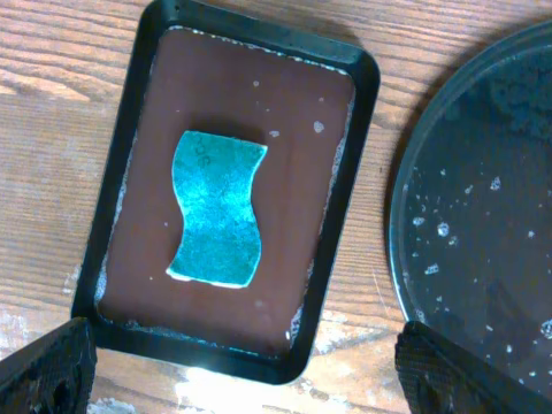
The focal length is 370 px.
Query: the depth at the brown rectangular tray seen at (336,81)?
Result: 324 mm
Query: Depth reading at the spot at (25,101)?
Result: 295 mm
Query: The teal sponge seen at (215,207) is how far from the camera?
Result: 290 mm
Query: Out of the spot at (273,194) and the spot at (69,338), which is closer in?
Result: The spot at (69,338)
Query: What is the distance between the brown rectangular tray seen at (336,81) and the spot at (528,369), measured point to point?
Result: 317 mm
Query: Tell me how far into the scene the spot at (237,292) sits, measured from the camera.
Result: 321 mm
